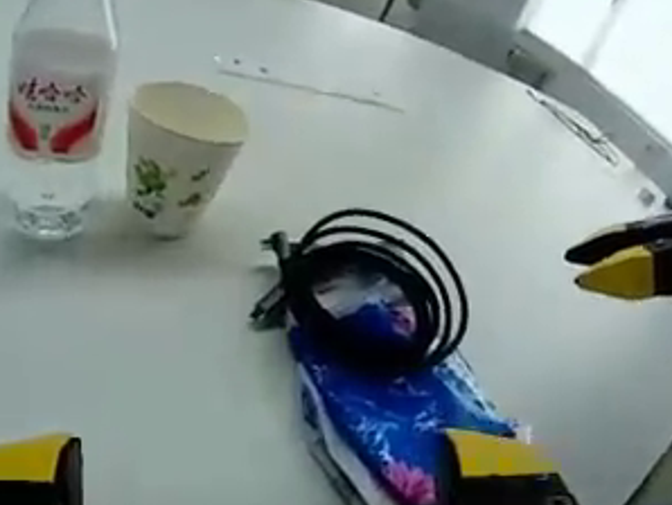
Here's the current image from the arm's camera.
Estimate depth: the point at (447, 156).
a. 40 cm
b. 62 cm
b.
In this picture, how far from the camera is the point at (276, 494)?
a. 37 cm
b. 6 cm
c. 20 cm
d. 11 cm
c.
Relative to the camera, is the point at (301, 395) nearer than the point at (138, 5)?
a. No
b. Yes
b.
